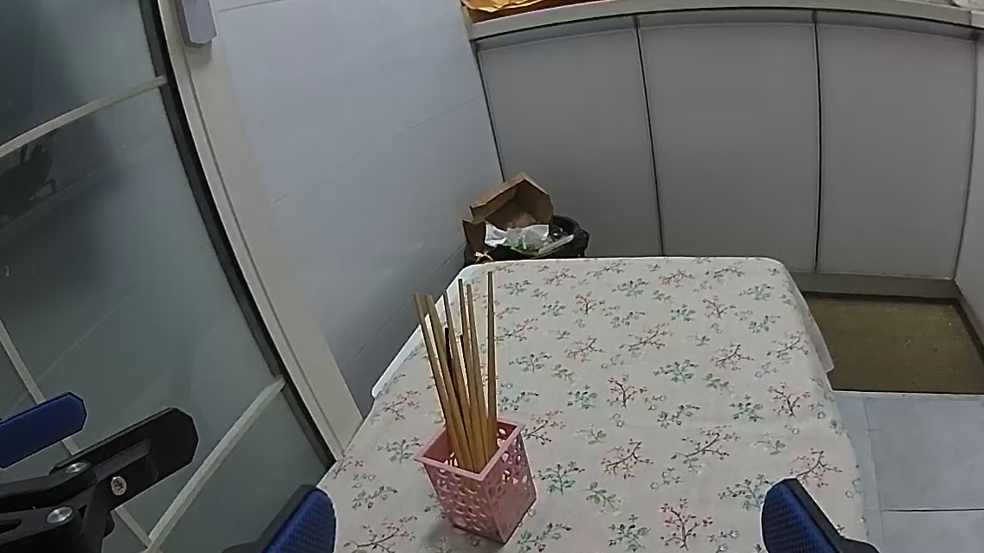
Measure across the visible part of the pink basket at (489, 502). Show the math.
Real span ≈ 9.2 cm
Opposite edges: (437, 495), (530, 472)
Apparent span = √((530 - 437)² + (495 - 472)²) = 96 px
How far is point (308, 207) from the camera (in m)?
0.740
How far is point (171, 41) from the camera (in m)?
0.345
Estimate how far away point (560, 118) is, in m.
1.226
